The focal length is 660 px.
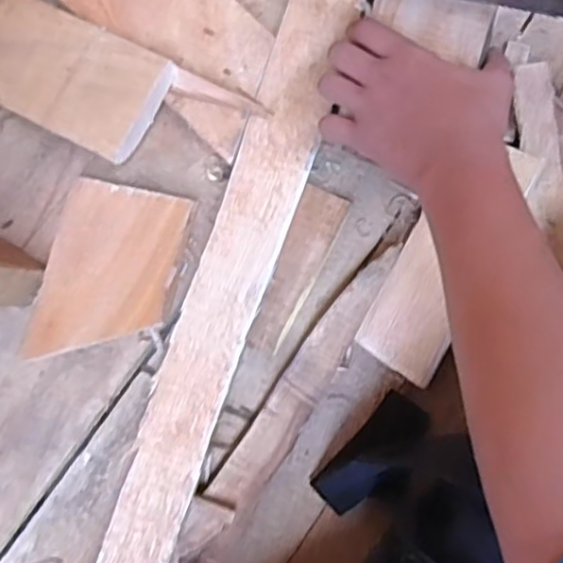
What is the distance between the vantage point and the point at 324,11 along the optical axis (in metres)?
0.49

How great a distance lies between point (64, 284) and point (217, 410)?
14.3 cm

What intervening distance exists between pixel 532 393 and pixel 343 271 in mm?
244

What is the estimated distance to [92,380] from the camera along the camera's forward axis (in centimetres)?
50.2

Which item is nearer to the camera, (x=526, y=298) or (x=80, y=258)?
(x=526, y=298)

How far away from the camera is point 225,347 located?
1.530 ft

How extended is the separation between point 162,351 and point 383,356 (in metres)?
0.16

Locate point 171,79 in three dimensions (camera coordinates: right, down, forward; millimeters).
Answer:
(-80, -150, 485)

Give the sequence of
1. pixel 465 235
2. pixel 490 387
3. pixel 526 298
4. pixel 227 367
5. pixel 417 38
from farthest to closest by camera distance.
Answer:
pixel 227 367 → pixel 417 38 → pixel 465 235 → pixel 526 298 → pixel 490 387

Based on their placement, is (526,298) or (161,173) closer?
(526,298)

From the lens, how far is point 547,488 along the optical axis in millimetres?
235

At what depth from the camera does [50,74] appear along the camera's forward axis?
0.50m

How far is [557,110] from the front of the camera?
470mm

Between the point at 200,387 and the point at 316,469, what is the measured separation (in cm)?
10.1

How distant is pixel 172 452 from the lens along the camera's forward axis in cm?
46.4

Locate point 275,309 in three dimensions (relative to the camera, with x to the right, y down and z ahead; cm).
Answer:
(-0.3, 1.9, 47.7)

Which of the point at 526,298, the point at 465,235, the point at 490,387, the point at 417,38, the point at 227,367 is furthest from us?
the point at 227,367

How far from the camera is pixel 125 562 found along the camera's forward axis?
0.46 m

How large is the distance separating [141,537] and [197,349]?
12.1cm

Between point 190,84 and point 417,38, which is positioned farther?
point 190,84

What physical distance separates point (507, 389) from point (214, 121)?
0.32m

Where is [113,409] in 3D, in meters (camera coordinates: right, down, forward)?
(-0.118, 0.090, 0.503)

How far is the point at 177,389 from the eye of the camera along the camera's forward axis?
1.542 ft
